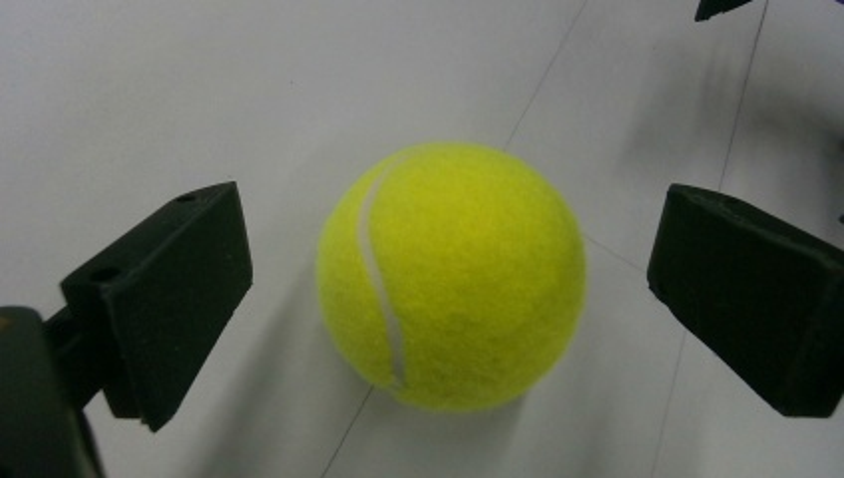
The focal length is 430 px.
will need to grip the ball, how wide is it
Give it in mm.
59 millimetres

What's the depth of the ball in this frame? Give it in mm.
81 millimetres

